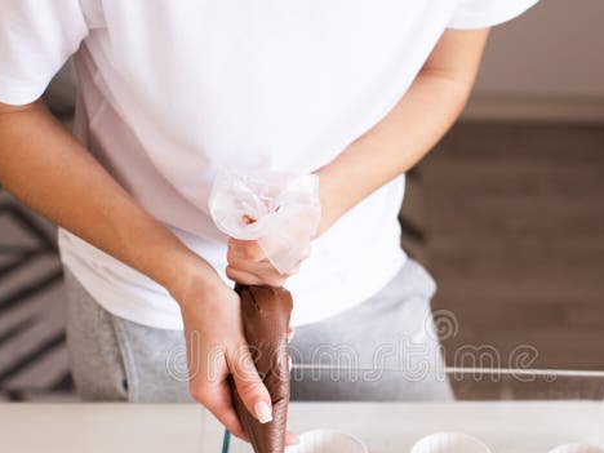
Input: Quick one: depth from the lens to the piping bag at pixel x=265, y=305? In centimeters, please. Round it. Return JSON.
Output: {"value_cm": 104}
